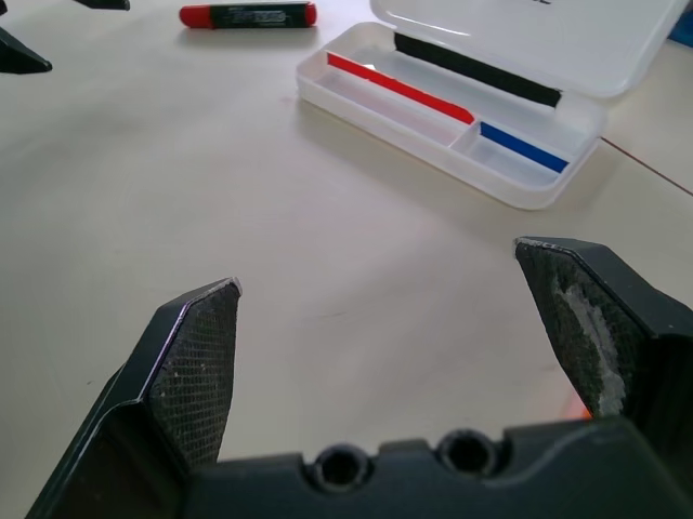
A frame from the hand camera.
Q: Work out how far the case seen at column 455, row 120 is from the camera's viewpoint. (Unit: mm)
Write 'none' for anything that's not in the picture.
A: 278mm.
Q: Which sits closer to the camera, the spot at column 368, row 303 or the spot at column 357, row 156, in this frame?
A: The spot at column 368, row 303.
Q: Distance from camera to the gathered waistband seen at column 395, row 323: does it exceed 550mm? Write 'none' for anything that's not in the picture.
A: none
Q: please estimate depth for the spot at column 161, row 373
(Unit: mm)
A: 65mm.
